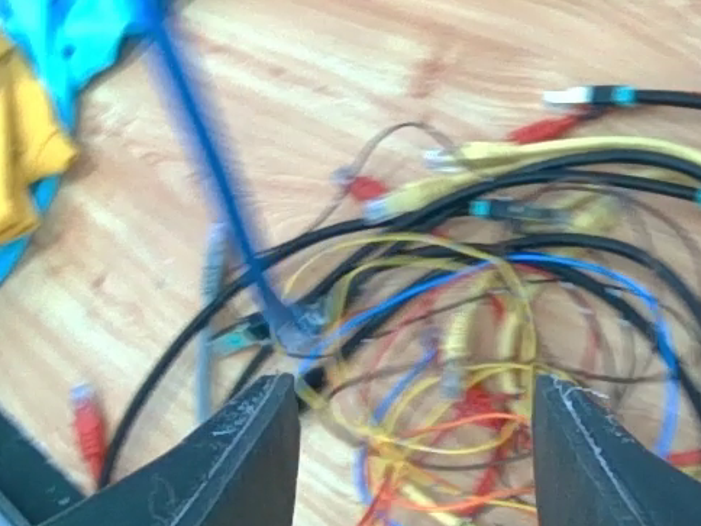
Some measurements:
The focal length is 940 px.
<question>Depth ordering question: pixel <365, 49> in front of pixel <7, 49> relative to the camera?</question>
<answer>Yes.</answer>
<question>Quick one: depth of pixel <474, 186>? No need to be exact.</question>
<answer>Roughly 44 centimeters.</answer>
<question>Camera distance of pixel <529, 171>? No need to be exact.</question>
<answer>Roughly 43 centimeters.</answer>
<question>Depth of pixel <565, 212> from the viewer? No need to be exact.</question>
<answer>Roughly 43 centimeters.</answer>
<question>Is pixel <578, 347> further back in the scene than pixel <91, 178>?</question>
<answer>No.</answer>
